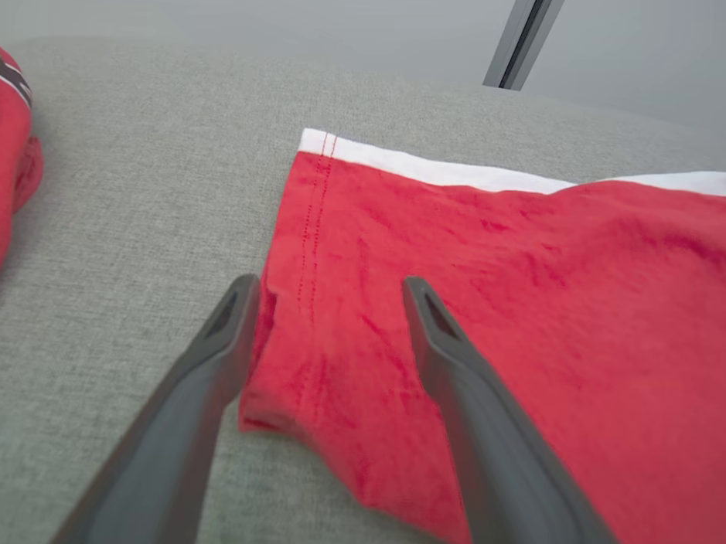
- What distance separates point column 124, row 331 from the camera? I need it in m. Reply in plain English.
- Looking through the camera, point column 124, row 331 is about 0.132 meters away.
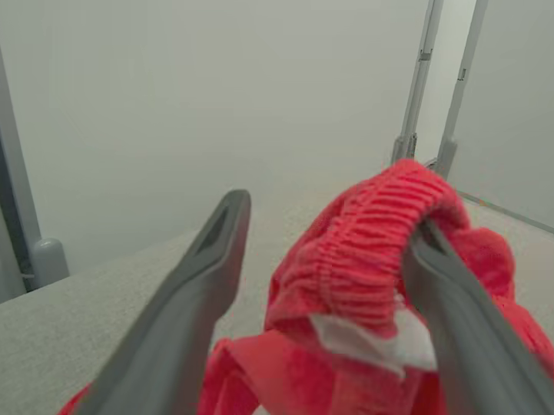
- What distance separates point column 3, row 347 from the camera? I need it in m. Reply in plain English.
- Looking through the camera, point column 3, row 347 is about 0.297 meters away.
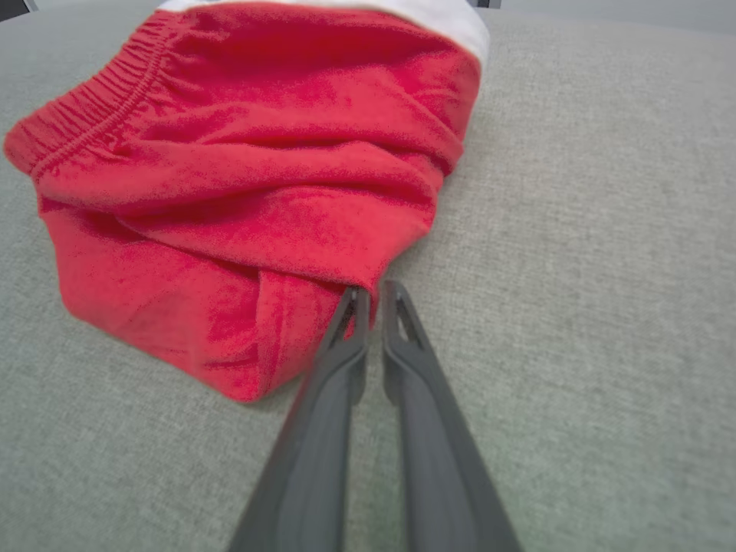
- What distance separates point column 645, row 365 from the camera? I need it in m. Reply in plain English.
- Looking through the camera, point column 645, row 365 is about 0.105 meters away.
